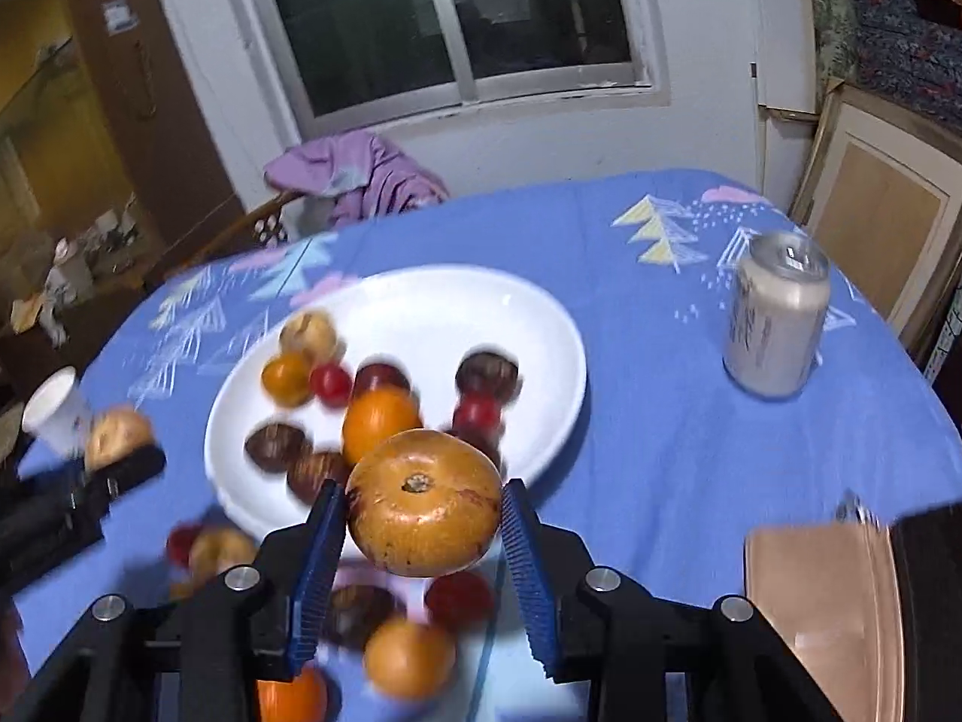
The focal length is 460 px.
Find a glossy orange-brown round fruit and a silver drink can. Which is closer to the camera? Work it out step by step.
Glossy orange-brown round fruit: pixel (424, 510), depth: about 11.6 cm
Silver drink can: pixel (774, 332), depth: about 20.6 cm
Depths: 11.6 < 20.6
Closer to the camera: glossy orange-brown round fruit
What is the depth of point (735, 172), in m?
1.081
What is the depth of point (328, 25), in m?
1.125
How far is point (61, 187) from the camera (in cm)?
114.9
